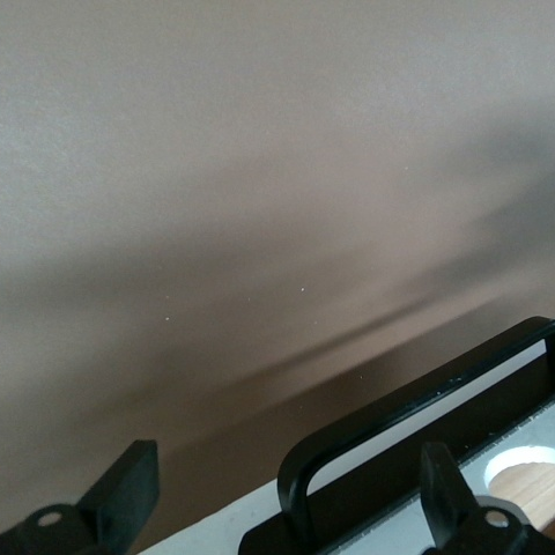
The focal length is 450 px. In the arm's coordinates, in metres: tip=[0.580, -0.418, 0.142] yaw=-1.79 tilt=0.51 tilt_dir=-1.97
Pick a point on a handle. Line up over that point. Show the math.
Handle: at (327, 444)
Spot straight below the gripper: (193, 344)
Offset right in the image ~ 0.017 m
Offset up in the image ~ -0.003 m
Image right, in the arm's axes = (cos(yaw), sin(yaw)) = (cos(-1.79), sin(-1.79)) = (-0.217, -0.976)
Image up, in the arm's axes = (-sin(yaw), cos(yaw)) = (0.976, -0.217)
Move = offset right * image right + offset up * image up = 0.017 * (-0.217, -0.976) + (-0.003) * (0.976, -0.217) = (-0.007, -0.016) m
Goal = tip + move = (0.580, -0.418) + (-0.007, -0.016) = (0.573, -0.434) m
Length of the move = sqrt((-0.007)**2 + (-0.016)**2) = 0.017 m
Already lined up (within 0.02 m)? 0.017 < 0.02, so yes
